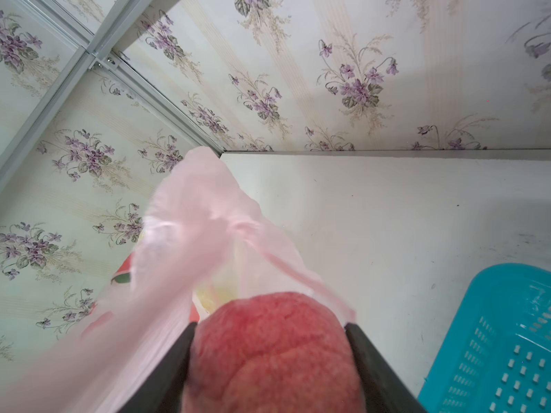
Need the farther of the spot at pixel x=79, y=240 and the fuzzy red peach @ x=272, y=361 from the camera.

the spot at pixel x=79, y=240

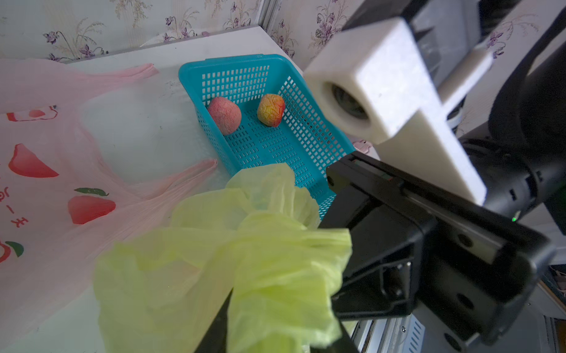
Need the farther of the spot at pixel x=59, y=226 and the spot at pixel x=416, y=346 from the camera.

the spot at pixel x=416, y=346

